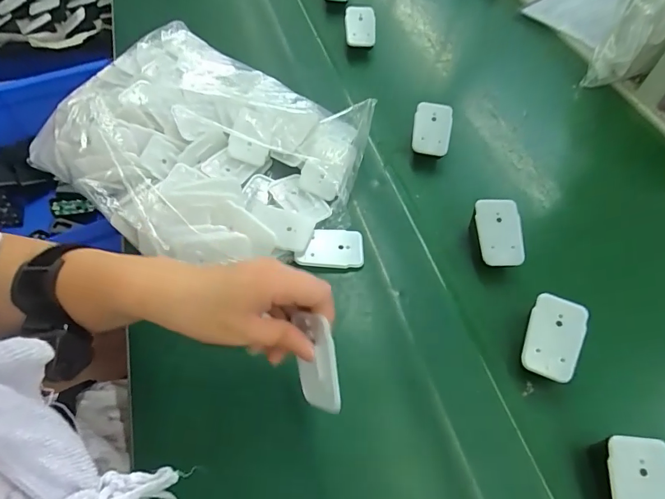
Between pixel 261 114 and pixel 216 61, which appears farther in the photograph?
pixel 216 61

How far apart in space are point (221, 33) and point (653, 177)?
33.47 inches

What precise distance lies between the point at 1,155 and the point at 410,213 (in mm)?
727

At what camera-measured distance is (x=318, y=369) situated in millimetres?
299

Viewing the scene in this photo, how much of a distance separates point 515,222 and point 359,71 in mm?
372

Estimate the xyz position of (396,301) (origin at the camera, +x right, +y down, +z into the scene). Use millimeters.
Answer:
(61, 50, 401)

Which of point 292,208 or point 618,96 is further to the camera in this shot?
point 618,96

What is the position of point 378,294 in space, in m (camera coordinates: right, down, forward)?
(0.044, 0.043, 0.406)

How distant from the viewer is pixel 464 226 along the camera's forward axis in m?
0.463

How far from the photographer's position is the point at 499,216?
416 millimetres

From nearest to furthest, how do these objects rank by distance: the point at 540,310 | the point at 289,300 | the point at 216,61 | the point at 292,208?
the point at 289,300 < the point at 540,310 < the point at 292,208 < the point at 216,61

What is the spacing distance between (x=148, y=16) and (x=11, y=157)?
0.532m

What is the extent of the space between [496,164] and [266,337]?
0.363 metres

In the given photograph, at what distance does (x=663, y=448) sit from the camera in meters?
0.301

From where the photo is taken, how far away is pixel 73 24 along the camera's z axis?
870mm

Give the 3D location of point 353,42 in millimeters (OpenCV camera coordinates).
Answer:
(30, -290, 592)

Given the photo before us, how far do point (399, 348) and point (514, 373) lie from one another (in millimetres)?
103

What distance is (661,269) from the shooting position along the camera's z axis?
0.541 metres

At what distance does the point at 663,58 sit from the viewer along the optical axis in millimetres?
534

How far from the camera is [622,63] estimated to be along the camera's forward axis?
556mm

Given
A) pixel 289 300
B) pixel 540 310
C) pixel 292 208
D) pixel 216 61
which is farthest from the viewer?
pixel 216 61

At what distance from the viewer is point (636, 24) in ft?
1.719

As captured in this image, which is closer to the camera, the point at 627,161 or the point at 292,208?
the point at 292,208
